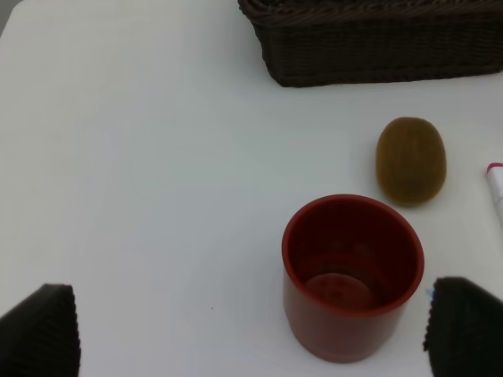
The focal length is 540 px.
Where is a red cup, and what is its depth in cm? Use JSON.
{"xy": [352, 254], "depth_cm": 38.9}
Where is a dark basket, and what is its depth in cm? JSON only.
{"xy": [336, 15], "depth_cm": 45.4}
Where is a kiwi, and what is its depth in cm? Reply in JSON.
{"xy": [409, 159], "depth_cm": 44.1}
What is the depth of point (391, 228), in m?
0.351
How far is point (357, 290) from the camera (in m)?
0.394
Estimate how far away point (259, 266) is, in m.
0.423
